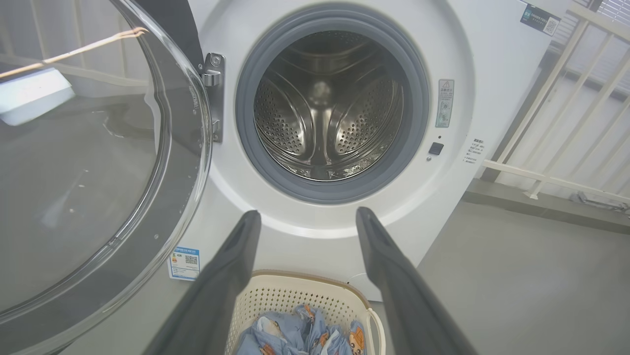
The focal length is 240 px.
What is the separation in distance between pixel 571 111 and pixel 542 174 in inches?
13.50

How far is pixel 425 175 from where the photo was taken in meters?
0.475

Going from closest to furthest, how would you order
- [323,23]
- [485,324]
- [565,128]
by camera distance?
[323,23], [485,324], [565,128]

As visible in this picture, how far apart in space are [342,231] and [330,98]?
14.50 inches

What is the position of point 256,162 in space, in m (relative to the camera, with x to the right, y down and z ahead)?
(-0.100, -0.016, 0.441)

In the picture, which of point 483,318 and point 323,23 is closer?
point 323,23

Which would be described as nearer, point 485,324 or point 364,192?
point 364,192

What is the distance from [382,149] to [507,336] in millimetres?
654

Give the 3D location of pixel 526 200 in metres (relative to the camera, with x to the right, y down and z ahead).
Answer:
(1.164, 0.157, 1.296)

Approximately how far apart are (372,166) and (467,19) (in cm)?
27.6

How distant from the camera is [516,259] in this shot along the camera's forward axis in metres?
0.936

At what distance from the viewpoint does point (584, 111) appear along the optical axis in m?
1.126

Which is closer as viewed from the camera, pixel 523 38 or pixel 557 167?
pixel 523 38

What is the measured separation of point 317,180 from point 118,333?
499mm

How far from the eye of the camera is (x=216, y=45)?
34.4 cm

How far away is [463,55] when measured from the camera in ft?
1.180

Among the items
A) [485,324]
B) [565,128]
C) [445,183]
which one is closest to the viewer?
[445,183]

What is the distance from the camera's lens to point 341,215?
52.1 centimetres

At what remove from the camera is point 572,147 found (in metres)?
1.191

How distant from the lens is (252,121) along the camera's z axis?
400mm

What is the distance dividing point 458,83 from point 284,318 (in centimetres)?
55.0

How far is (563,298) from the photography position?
79.6 centimetres

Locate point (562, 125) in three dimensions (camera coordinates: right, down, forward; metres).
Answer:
(1.256, -0.233, 1.170)
